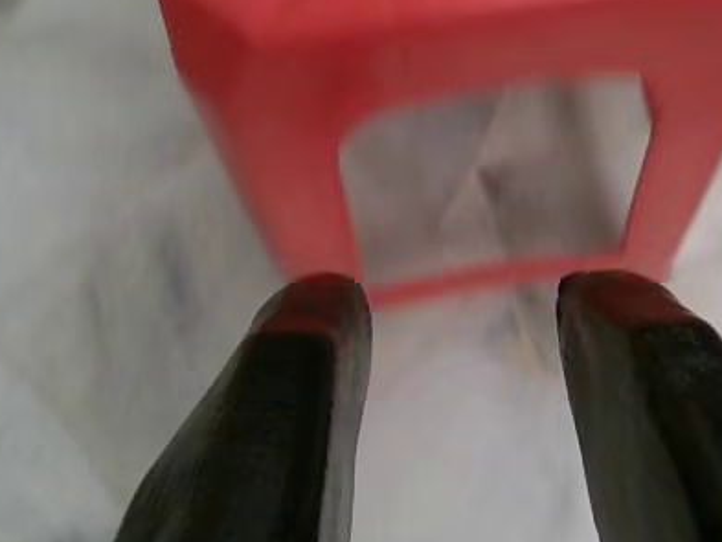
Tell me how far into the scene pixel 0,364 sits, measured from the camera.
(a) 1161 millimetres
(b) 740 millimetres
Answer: b
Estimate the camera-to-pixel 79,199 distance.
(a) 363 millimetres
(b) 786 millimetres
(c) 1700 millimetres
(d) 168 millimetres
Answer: b
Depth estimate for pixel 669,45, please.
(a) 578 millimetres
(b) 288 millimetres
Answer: b
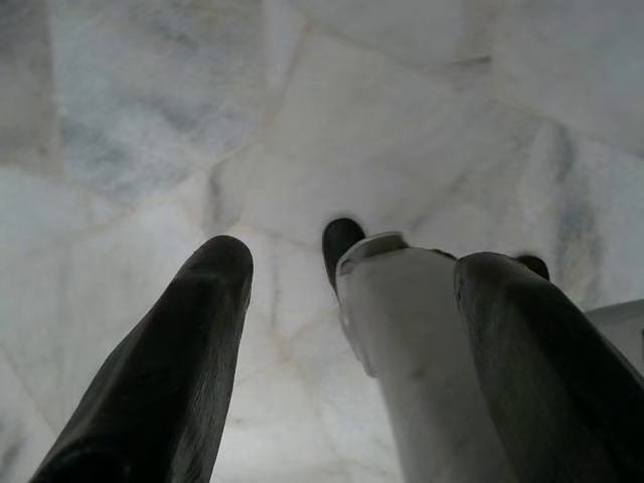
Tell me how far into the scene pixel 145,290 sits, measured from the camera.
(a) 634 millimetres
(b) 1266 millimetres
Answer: a
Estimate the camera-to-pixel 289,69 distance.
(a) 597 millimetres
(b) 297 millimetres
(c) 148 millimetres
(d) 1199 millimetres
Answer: a
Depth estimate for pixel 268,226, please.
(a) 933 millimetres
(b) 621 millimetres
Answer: b
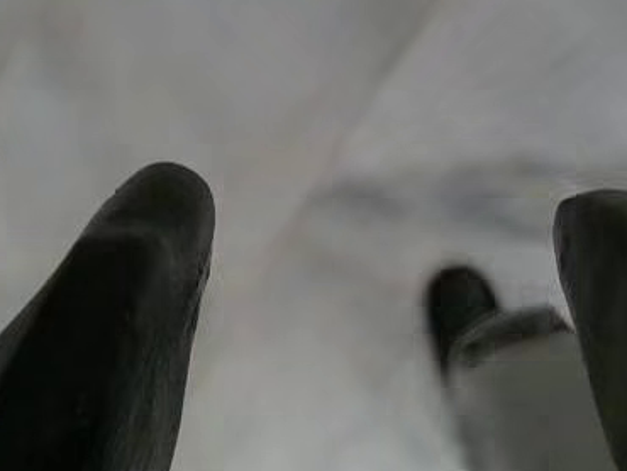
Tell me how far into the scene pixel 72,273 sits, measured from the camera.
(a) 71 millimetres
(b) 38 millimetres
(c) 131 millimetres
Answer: a
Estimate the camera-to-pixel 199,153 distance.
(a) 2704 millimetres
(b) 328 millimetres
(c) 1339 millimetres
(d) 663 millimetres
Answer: d
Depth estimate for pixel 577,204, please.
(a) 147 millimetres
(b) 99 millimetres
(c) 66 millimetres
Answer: b
